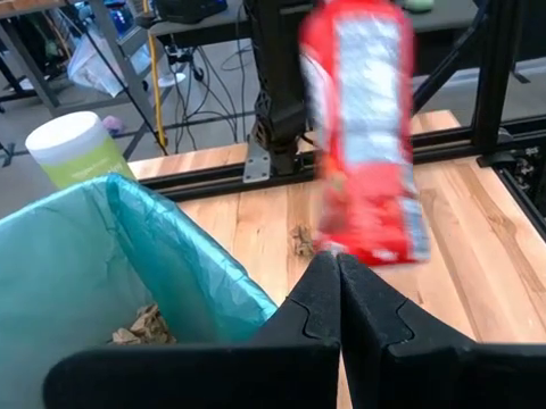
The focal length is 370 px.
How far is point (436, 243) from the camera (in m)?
0.536
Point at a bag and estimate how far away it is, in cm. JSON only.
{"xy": [355, 30], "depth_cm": 19.5}
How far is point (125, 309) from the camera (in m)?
0.320
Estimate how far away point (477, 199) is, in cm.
58.9
